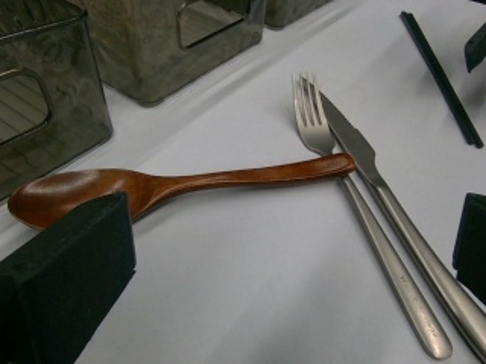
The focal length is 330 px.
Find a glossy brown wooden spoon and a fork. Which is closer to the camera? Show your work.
Glossy brown wooden spoon: at (43, 200), depth ≈ 15.8 cm
Fork: at (315, 131), depth ≈ 23.3 cm
Comparison: 15.8 < 23.3
Answer: glossy brown wooden spoon
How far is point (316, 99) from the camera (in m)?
0.25
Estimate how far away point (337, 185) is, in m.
0.21
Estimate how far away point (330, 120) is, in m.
0.24
